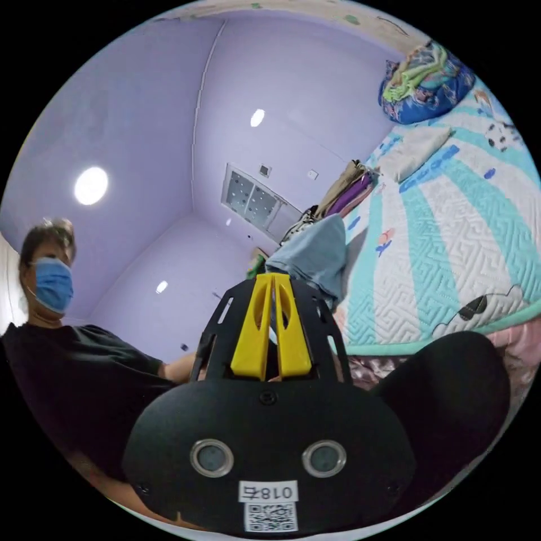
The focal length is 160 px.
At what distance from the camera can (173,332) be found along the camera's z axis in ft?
7.893

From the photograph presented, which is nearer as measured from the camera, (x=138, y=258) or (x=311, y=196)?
(x=311, y=196)

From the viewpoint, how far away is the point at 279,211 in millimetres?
2195

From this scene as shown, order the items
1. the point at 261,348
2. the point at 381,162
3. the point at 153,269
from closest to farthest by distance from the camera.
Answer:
the point at 261,348 < the point at 381,162 < the point at 153,269

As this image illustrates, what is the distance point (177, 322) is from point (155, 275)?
0.984 metres

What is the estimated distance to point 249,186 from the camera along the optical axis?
209.9 cm

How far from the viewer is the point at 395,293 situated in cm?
20.0

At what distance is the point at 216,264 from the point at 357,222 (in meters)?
2.898

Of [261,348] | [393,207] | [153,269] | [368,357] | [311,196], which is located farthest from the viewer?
[153,269]

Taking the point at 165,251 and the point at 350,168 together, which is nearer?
the point at 350,168

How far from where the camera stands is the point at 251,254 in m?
3.320

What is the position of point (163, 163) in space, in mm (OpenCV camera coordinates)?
(-1563, -1662, 1663)

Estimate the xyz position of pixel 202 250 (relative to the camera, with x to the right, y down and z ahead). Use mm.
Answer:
(-1377, -537, 3041)

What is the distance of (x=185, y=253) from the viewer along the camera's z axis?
2901 millimetres

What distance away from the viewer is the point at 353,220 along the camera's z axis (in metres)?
0.559

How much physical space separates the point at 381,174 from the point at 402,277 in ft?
2.075

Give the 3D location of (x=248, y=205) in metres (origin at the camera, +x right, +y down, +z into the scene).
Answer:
(-0.341, -1.144, 2.416)

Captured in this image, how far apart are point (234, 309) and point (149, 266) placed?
3385 millimetres

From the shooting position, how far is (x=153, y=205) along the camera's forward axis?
2.098m

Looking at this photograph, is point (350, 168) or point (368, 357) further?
point (350, 168)

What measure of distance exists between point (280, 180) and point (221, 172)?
3.365ft

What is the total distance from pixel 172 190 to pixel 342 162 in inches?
105.56

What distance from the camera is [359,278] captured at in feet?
1.002
